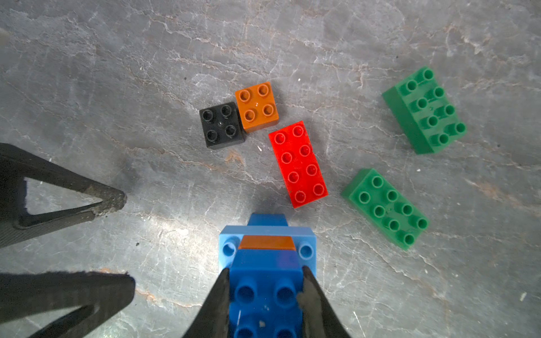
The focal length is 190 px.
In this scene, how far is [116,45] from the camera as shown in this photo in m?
0.185

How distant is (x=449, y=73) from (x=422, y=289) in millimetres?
191

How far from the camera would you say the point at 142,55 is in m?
0.184

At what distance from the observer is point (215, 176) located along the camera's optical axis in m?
0.182

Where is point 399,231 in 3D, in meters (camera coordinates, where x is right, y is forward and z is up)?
(0.114, 0.159, -0.050)

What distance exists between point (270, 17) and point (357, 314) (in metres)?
0.276

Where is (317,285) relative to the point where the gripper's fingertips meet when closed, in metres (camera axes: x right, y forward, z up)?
(0.021, -0.016, 0.005)

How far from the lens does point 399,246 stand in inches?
6.41

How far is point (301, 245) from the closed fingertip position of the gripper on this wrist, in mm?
33

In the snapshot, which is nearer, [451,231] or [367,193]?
[367,193]

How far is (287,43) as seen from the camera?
0.181 meters

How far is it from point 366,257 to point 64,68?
1.111ft

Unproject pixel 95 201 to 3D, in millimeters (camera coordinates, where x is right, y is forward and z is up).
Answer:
(-166, 184, -30)

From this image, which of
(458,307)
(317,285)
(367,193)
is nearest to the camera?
(317,285)

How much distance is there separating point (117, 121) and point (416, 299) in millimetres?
326

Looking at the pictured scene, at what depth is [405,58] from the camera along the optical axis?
0.587 ft

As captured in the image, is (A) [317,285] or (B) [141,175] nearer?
(A) [317,285]

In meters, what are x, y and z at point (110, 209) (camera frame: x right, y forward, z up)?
(-0.131, 0.160, -0.033)

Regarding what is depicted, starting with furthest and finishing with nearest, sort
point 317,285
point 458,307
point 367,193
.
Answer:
point 458,307, point 367,193, point 317,285

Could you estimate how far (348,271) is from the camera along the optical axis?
0.178 metres

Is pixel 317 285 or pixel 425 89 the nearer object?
pixel 317 285

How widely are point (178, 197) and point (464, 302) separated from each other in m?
0.284

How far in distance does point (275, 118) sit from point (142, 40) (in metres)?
0.152

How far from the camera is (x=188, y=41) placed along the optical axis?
0.183m

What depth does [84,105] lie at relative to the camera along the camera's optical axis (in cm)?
18.5

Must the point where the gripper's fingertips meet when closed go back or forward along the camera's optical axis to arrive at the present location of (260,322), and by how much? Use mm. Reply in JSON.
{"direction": "back", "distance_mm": 17}

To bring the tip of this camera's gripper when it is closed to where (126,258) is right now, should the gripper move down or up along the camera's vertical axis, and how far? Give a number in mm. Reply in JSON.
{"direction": "down", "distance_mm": 31}
